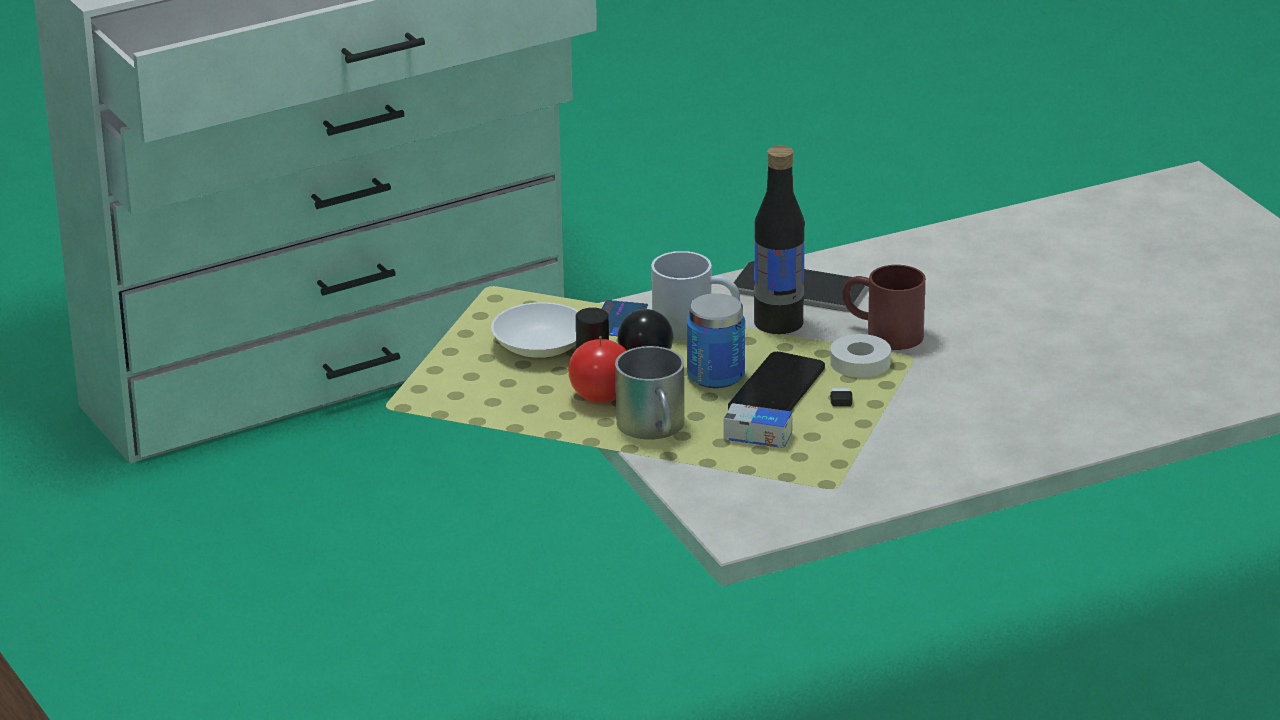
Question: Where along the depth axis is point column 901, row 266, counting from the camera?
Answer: roughly 404 cm

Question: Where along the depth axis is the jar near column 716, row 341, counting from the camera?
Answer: roughly 391 cm

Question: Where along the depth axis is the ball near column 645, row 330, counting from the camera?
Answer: roughly 395 cm

